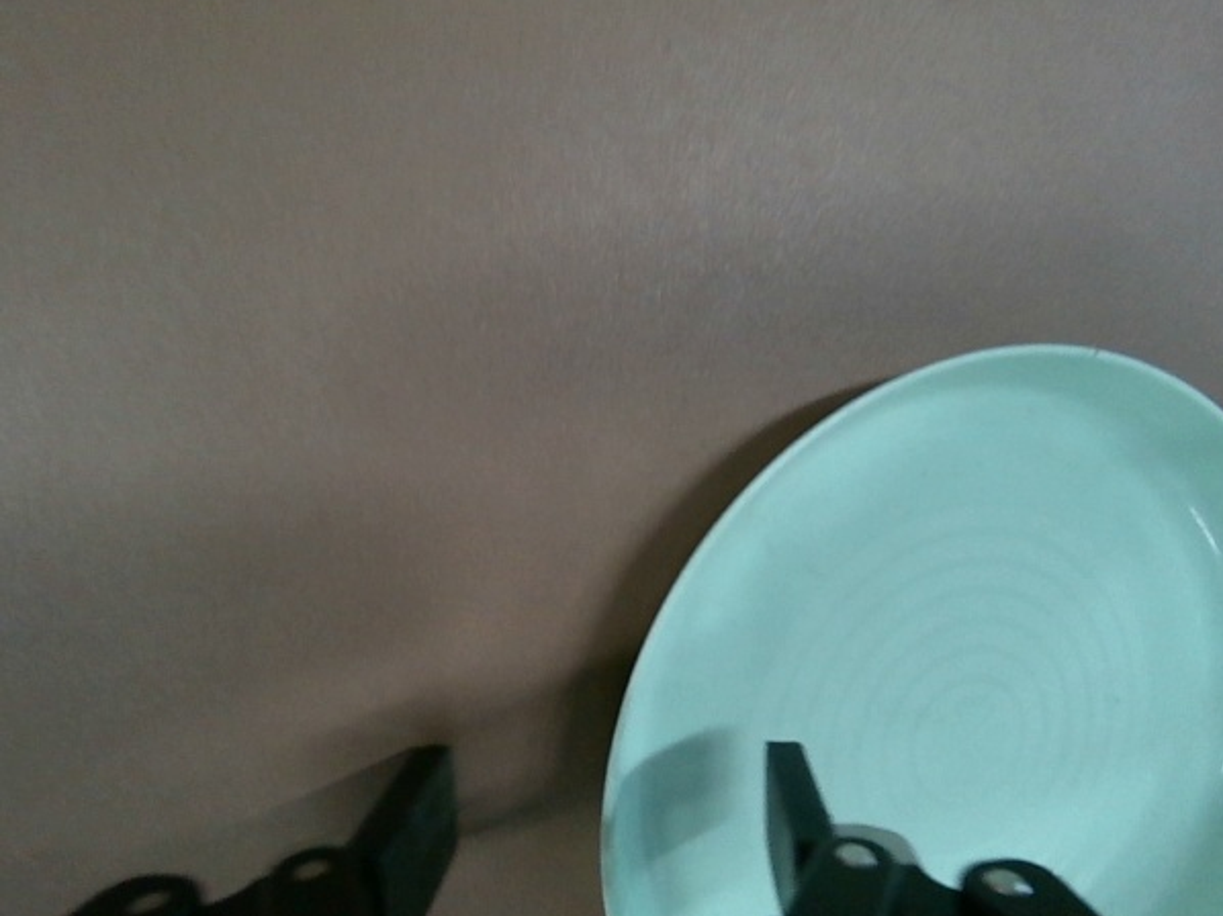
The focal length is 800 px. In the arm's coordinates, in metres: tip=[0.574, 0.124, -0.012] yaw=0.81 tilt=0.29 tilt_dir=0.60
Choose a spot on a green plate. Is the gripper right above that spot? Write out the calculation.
Green plate: pixel (982, 618)
Spot straight below the gripper: (611, 780)
Offset right in the picture ≈ 0.086 m
Offset up in the picture ≈ 0.026 m
Picture right, in the arm's axes = (cos(yaw), sin(yaw)) = (cos(0.81), sin(0.81)) = (0.689, 0.724)
Picture up, in the arm's axes = (-sin(yaw), cos(yaw)) = (-0.724, 0.689)
Move = offset right × picture right + offset up × picture up = 0.086 × (0.689, 0.724) + 0.026 × (-0.724, 0.689) = (0.040, 0.080) m
New position = tip + move = (0.574, 0.124) + (0.040, 0.080) = (0.614, 0.204) m
Length of the move = √(0.040² + 0.080²) = 0.089 m
Lined up (within 0.02 m)? 0.089 ≥ 0.02, so no
